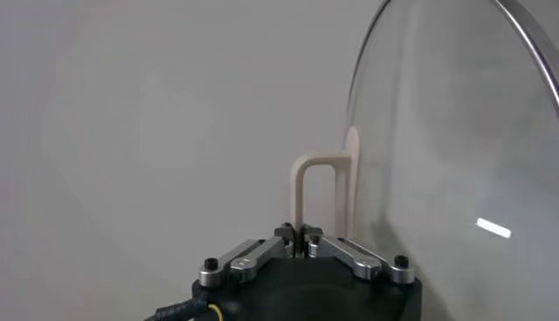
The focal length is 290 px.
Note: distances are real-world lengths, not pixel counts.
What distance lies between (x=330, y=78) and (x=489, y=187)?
350 mm

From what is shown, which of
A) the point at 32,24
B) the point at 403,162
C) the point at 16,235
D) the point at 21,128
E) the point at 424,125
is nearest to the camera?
the point at 424,125

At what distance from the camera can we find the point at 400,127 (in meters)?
0.504

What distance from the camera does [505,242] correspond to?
252 mm

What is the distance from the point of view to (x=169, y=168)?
60.0 cm

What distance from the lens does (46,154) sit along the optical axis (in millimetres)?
593

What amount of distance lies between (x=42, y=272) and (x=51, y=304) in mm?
89

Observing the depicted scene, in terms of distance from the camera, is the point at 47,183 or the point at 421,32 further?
the point at 47,183

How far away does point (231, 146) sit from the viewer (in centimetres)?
58.7

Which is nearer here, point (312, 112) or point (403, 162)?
point (403, 162)

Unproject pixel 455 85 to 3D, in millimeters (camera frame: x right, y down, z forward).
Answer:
(203, -91, 334)

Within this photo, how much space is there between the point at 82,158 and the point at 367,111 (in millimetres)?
594

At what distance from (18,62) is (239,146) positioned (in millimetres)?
454

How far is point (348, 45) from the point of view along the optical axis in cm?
53.6

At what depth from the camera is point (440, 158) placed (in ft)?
1.201

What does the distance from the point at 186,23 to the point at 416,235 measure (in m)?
0.539

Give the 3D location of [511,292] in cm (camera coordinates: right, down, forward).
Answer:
(19.7, 11.1, 24.4)

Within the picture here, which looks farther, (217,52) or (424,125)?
(217,52)

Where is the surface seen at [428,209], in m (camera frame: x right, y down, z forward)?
(0.203, 0.065, 0.396)

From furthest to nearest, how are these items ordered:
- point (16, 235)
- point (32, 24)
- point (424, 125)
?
point (16, 235) → point (32, 24) → point (424, 125)

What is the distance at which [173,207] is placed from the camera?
62.1 cm

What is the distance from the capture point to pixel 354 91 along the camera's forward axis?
21.85 inches

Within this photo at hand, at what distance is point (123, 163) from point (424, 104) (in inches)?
22.68
